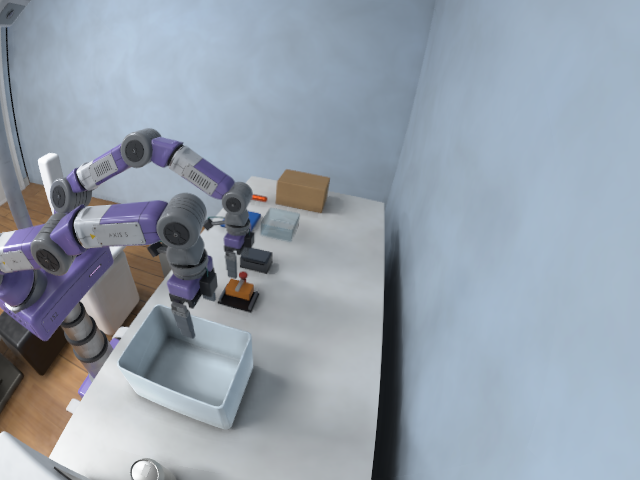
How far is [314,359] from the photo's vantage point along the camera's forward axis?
779 mm

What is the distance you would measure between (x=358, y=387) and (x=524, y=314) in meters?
0.490

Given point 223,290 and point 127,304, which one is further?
point 127,304

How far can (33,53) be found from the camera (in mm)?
1808

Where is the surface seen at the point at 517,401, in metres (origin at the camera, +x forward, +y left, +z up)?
(0.316, -0.269, -0.220)

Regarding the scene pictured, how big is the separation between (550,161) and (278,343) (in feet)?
2.479

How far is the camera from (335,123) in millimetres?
1978

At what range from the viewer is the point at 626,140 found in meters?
0.200

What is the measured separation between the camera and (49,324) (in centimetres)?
58.6

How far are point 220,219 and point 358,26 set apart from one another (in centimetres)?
144.4

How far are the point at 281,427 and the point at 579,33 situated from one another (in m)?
0.937

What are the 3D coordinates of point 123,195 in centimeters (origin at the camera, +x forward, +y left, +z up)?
(265.7, 199.9, 45.3)

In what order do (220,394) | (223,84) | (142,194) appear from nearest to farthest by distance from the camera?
(220,394), (223,84), (142,194)

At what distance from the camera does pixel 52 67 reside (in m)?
1.908

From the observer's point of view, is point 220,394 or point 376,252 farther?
point 376,252

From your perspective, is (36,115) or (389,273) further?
(36,115)

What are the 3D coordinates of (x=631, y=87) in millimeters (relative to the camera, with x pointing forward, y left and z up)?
(181, -345, 169)

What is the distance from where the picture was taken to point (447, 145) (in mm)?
922

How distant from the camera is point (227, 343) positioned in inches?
27.52

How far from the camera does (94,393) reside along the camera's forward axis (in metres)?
0.557

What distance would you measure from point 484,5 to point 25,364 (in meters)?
2.826

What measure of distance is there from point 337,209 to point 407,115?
93.8 cm

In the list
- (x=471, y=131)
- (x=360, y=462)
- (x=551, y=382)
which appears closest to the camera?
(x=551, y=382)
